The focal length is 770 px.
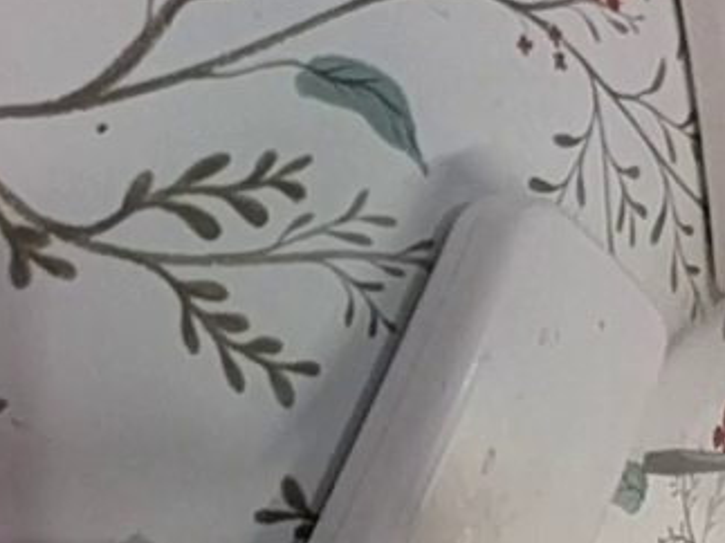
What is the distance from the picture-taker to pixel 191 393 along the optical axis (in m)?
0.098

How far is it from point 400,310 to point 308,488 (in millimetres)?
31

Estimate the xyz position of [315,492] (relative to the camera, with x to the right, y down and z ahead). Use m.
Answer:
(-0.007, 0.033, 0.112)

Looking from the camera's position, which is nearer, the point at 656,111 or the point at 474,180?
the point at 474,180

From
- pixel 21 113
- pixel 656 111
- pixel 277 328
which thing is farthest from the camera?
pixel 656 111

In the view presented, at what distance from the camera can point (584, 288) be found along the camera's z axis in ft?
0.389

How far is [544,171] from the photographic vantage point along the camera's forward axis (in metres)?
0.137

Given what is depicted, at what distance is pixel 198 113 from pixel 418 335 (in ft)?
0.144

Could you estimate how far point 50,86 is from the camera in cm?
8.3

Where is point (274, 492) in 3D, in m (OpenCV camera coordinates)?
(-0.013, 0.032, 0.108)

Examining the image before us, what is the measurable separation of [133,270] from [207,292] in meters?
0.011

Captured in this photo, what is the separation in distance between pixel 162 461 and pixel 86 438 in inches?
0.44

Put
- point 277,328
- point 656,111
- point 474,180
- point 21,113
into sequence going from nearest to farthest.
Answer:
point 21,113 → point 277,328 → point 474,180 → point 656,111

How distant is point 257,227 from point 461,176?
1.54 inches

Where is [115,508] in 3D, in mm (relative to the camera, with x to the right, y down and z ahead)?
(-32, 31, 93)

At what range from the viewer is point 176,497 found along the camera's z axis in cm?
9.8

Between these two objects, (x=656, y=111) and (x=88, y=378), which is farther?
(x=656, y=111)

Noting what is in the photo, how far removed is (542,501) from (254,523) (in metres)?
0.046

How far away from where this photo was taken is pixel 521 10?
0.429 feet

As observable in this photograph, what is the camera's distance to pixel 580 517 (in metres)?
0.125

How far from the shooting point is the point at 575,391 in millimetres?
120

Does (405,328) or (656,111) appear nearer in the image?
(405,328)

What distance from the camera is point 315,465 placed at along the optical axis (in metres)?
0.111
